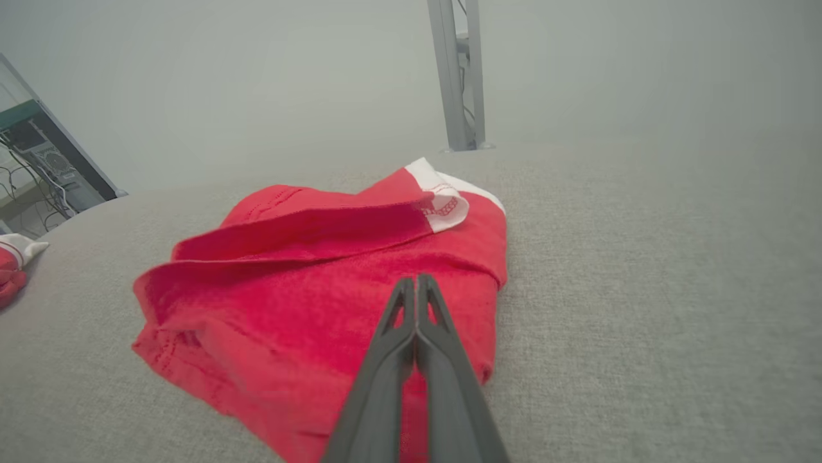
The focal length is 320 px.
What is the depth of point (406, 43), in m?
0.502
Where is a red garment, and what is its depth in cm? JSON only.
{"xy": [264, 301], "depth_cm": 13.2}
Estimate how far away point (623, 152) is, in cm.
24.9
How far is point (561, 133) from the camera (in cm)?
55.3
